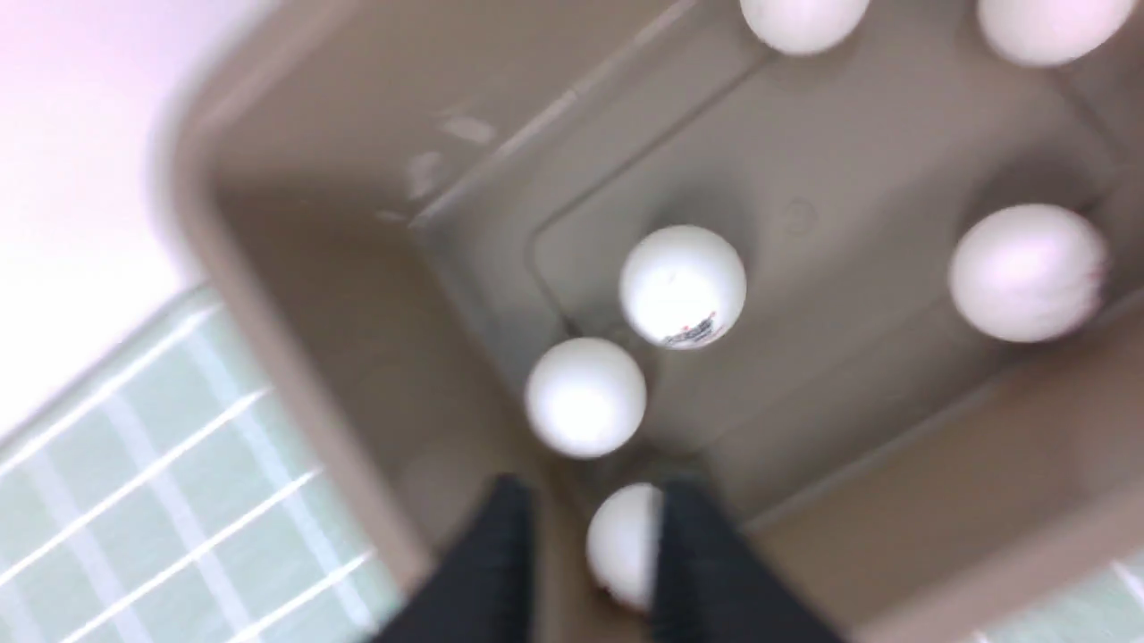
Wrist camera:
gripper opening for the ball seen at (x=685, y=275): 38 millimeters
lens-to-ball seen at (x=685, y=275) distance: 240 millimeters
